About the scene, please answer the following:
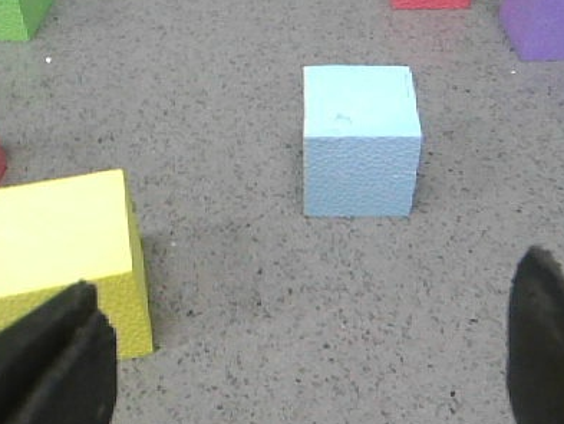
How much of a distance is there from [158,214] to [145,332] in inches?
3.53

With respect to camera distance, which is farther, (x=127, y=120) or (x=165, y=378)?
(x=127, y=120)

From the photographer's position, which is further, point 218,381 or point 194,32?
point 194,32

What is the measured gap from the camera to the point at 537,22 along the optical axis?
0.466 metres

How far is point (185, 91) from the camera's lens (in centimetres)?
47.2

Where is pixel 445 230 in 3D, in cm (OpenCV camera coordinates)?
(9.0, 1.0, 38.1)

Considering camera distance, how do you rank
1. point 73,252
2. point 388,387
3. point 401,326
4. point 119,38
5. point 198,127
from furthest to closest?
point 119,38
point 198,127
point 401,326
point 388,387
point 73,252

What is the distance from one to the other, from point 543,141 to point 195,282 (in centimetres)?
23.2

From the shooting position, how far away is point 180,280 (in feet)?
1.188

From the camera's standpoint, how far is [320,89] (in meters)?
0.373

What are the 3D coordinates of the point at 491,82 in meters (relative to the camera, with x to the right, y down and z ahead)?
(0.144, -0.089, 0.473)

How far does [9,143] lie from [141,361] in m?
0.184

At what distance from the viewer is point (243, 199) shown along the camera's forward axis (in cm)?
40.1

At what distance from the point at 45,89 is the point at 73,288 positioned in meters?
0.404

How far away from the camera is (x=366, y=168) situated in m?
0.363

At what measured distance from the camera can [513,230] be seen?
14.94 inches

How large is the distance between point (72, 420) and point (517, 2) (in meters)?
0.470

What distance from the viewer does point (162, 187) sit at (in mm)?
409

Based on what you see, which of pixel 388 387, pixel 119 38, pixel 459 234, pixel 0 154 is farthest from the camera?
pixel 119 38

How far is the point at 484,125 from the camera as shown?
441 millimetres

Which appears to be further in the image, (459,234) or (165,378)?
(459,234)

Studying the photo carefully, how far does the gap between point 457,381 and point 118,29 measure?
1.173 feet

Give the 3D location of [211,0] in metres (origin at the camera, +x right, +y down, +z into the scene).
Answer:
(-0.055, -0.167, 0.555)
